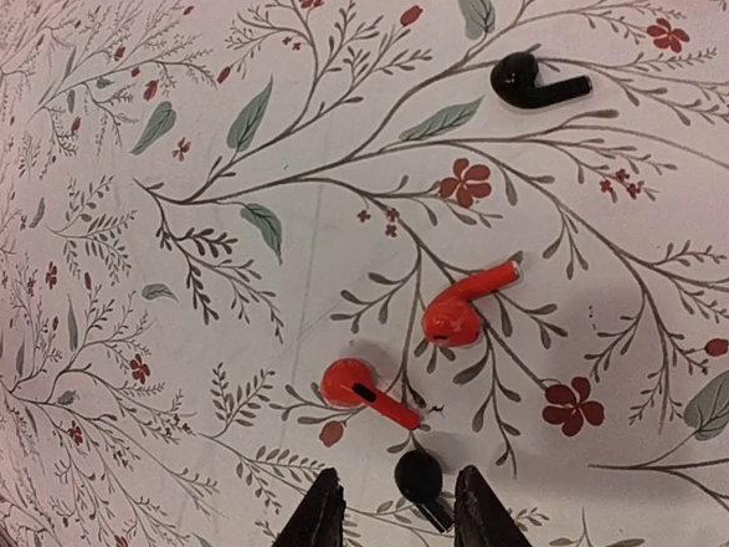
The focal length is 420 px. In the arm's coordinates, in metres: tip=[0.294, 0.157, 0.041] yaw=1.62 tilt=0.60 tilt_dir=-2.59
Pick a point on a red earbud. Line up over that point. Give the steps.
Red earbud: at (452, 322)
Where the gripper would land: (431, 440)
Offset right in the picture ≈ 0.010 m
Offset up in the picture ≈ 0.038 m
Picture right, in the arm's axes = (cos(yaw), sin(yaw)) = (cos(1.62), sin(1.62)) = (-0.049, 0.999)
Picture up, in the arm's axes = (-sin(yaw), cos(yaw)) = (-0.999, -0.049)
Move = offset right · picture right + offset up · picture up = 0.010 · (-0.049, 0.999) + 0.038 · (-0.999, -0.049) = (-0.038, 0.008) m
New position = tip + move = (0.294, 0.157) + (-0.038, 0.008) = (0.256, 0.165) m
Distance to move = √((-0.038)² + 0.008²) = 0.039 m
Lined up to begin with (within 0.02 m)? 0.039 ≥ 0.02, so no
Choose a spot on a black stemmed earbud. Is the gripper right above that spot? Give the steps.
Black stemmed earbud: at (516, 73)
Where the gripper would land: (431, 440)
Offset right in the picture ≈ 0.032 m
Offset up in the picture ≈ 0.109 m
Picture right, in the arm's axes = (cos(yaw), sin(yaw)) = (cos(1.62), sin(1.62)) = (-0.049, 0.999)
Picture up, in the arm's axes = (-sin(yaw), cos(yaw)) = (-0.999, -0.049)
Move = offset right · picture right + offset up · picture up = 0.032 · (-0.049, 0.999) + 0.109 · (-0.999, -0.049) = (-0.110, 0.027) m
New position = tip + move = (0.294, 0.157) + (-0.110, 0.027) = (0.184, 0.184) m
Distance to move = √((-0.110)² + 0.027²) = 0.113 m
Lined up (within 0.02 m)? 0.113 ≥ 0.02, so no
